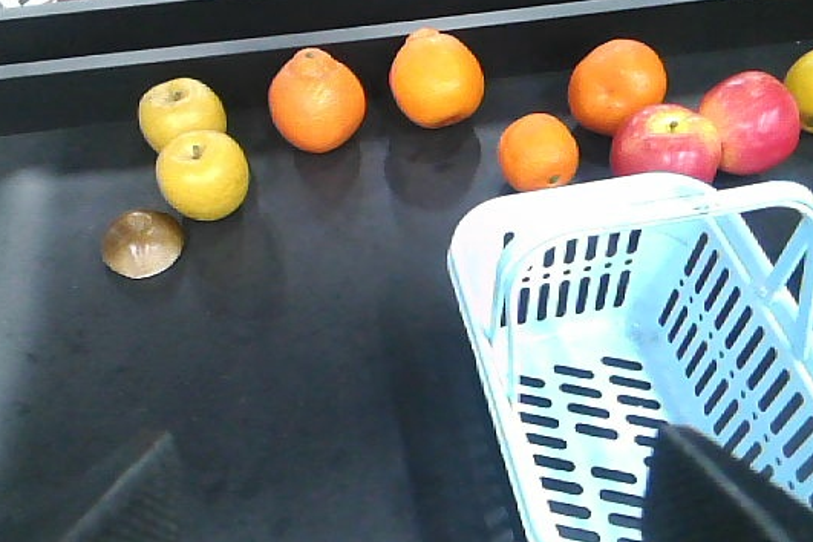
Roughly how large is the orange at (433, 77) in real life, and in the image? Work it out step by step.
Actual span ≈ 9.5 cm
Edges: (401, 46), (471, 115)
Span in pixels = √((471 − 401)² + (115 − 46)²) = 98 px
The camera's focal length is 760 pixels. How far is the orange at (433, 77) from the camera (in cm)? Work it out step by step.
Distance = focal length × actual span / span in pixels = 760 × 9.5 / 98 = 73.7 cm
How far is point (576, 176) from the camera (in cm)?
74.0
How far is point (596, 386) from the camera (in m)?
0.597
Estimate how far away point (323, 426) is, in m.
0.580
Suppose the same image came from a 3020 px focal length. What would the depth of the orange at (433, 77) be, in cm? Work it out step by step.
Distance = focal length × actual span / span in pixels = 3020 × 9.5 / 98 = 292.8 cm
